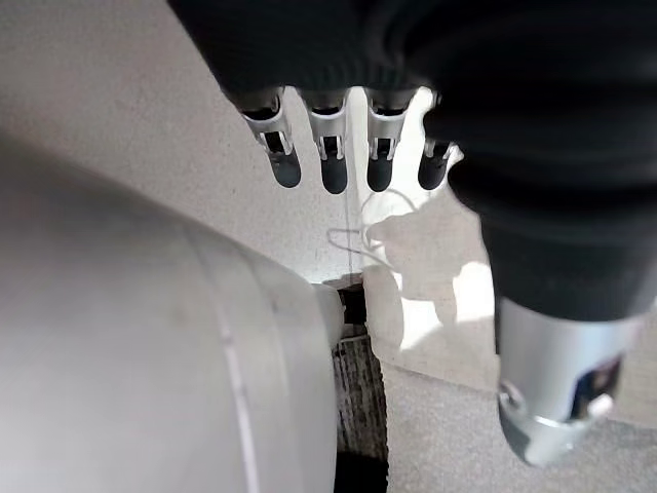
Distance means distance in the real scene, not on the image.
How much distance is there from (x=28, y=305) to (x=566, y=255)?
4.53 inches

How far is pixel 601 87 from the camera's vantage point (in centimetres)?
4.5

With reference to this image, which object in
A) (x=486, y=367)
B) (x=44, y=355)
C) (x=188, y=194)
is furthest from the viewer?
(x=188, y=194)

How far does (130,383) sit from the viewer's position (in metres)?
0.085

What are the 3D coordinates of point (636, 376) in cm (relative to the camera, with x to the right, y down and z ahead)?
(19.9, 7.4, 21.1)

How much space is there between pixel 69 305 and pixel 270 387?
0.086 m

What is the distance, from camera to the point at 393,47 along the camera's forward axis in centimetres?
6.2

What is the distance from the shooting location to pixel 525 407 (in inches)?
3.57

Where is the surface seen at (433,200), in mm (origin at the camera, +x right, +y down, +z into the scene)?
(99, -65, 324)

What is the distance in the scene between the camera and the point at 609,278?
6.0 cm

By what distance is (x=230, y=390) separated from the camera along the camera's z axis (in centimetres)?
11.8

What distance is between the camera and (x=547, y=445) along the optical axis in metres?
0.096

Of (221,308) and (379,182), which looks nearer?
(221,308)

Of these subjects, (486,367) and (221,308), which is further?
(486,367)

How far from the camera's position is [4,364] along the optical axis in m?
0.066

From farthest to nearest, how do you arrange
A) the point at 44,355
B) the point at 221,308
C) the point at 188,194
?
the point at 188,194 → the point at 221,308 → the point at 44,355

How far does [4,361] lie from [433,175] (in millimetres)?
172

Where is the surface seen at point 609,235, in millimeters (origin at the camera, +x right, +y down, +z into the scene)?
(46, -5, 54)

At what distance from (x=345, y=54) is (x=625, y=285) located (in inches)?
2.81

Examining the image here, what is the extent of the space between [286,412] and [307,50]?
14.4 cm

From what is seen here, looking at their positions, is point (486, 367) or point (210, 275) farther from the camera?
point (486, 367)

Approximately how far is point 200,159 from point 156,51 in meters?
0.296

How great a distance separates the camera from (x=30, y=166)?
0.309 ft
